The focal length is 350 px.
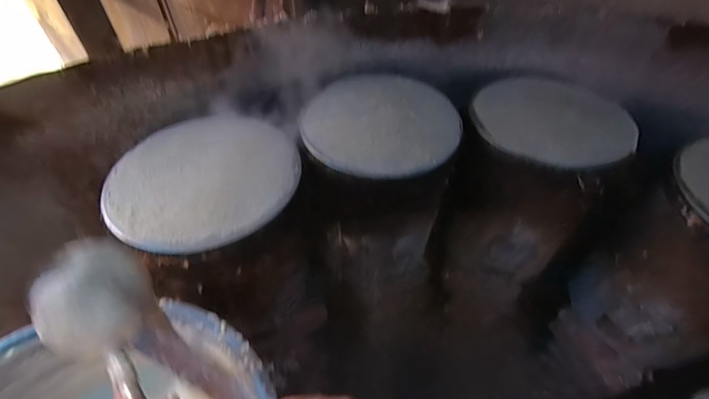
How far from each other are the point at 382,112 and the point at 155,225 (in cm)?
54.2

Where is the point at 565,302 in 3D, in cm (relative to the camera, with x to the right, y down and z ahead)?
(67.7, 33.1, 112.3)

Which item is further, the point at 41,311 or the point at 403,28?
the point at 403,28

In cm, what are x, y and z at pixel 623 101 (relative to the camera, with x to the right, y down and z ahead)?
(69.2, -25.2, 90.0)

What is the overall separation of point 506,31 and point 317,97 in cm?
62.1

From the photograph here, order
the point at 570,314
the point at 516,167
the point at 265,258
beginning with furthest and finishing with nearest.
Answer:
the point at 570,314 → the point at 516,167 → the point at 265,258

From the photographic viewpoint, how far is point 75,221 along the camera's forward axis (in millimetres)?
893

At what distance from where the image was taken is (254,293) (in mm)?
741

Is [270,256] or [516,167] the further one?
[516,167]

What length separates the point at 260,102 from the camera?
0.72 meters

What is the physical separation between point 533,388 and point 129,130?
4.984 feet

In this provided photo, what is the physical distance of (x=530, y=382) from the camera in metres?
1.25

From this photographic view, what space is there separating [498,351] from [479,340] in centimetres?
7.2

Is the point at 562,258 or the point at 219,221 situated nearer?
the point at 219,221

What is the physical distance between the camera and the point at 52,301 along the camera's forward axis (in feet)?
1.14

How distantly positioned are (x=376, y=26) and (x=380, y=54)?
0.264 feet

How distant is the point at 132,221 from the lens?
61.7 cm

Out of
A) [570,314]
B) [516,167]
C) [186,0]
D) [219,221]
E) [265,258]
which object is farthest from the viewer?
[186,0]

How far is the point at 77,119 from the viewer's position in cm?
80.5

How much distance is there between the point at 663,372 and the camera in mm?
934

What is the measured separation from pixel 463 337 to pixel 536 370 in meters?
0.26

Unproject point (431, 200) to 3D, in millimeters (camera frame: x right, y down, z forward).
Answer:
(196, 2, 889)

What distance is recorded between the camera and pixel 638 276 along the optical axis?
2.810 feet
